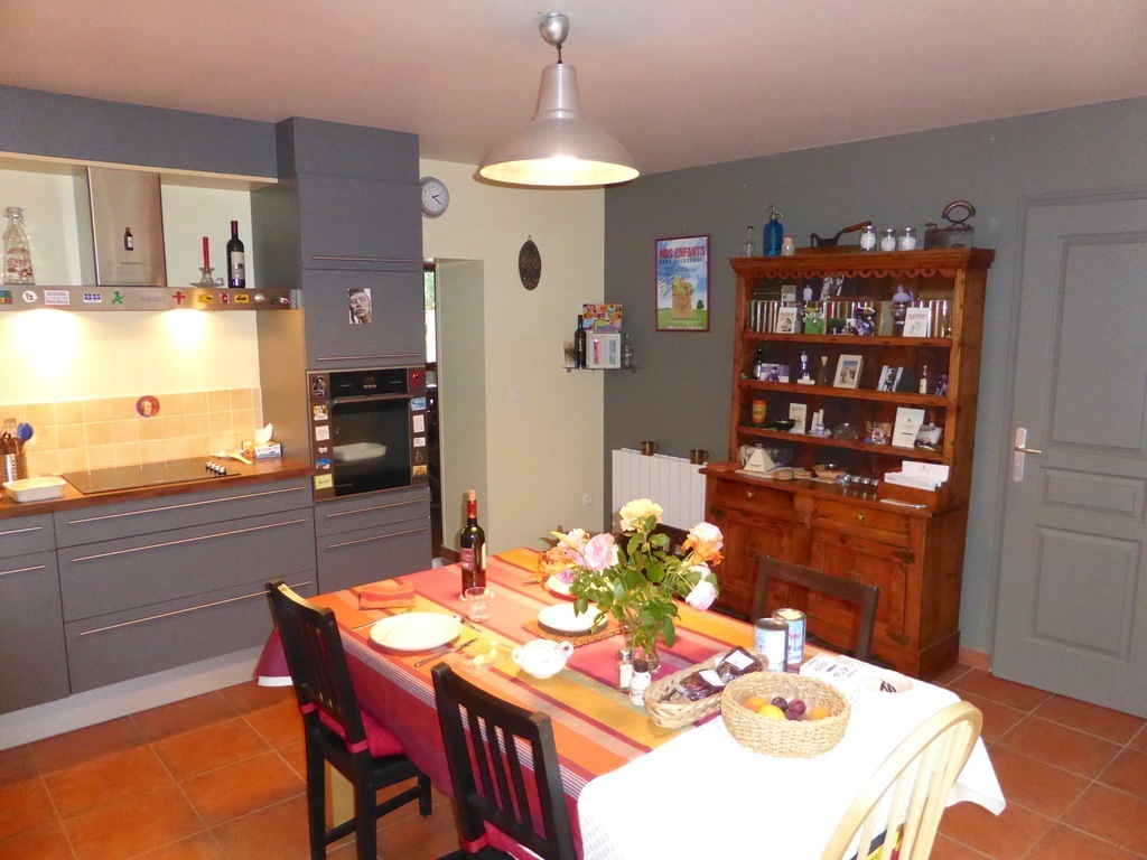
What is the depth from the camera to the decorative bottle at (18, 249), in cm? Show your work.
Opposite edges: (14, 206), (19, 284)
Real size across the line of sight ≈ 30.4 cm
Size in pixels = √((19 − 14)² + (284 − 206)²) = 78 px
Focal length ≈ 830 px
Distance from the camera = focal length × real size / size in pixels = 830 × 30.4 / 78 = 323.5 cm
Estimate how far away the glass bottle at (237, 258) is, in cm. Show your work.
Opposite edges: (234, 220), (237, 288)
Real size across the line of sight ≈ 30.3 cm
Size in pixels = √((237 − 234)² + (288 − 220)²) = 68 px
Distance from the camera = focal length × real size / size in pixels = 830 × 30.3 / 68 = 369.8 cm
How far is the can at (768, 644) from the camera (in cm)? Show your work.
Opposite edges: (770, 617), (770, 671)
Real size across the line of sight ≈ 13.2 cm
Size in pixels = 671 − 617 = 54 px
Distance from the camera = focal length × real size / size in pixels = 830 × 13.2 / 54 = 202.9 cm
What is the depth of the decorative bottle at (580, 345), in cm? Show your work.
Opposite edges: (580, 314), (580, 369)
Real size across the line of sight ≈ 35.0 cm
Size in pixels = 369 − 314 = 55 px
Distance from the camera = focal length × real size / size in pixels = 830 × 35.0 / 55 = 528.2 cm
